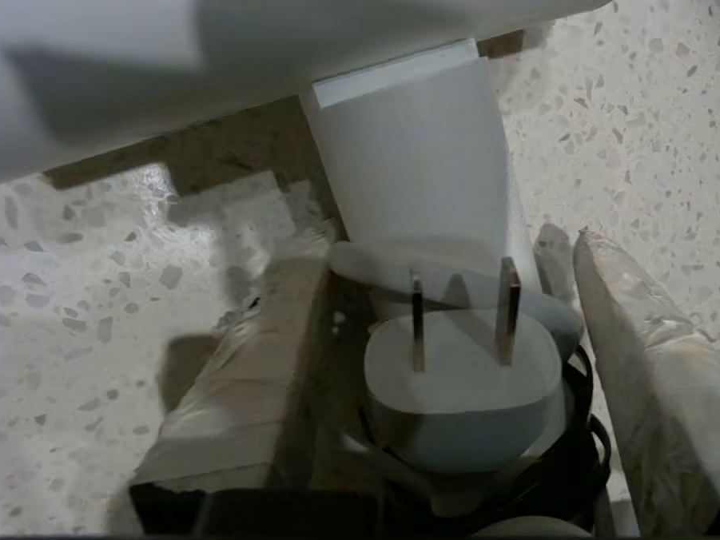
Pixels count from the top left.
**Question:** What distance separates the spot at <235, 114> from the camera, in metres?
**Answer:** 0.120 metres

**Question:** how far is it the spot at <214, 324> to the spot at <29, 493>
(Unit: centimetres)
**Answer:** 5.6 centimetres

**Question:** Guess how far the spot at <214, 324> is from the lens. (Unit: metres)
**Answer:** 0.127 metres

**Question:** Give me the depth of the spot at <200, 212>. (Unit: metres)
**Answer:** 0.122 metres

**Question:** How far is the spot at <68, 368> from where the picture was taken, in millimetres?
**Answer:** 123 millimetres

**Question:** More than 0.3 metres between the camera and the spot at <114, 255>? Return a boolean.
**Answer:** False

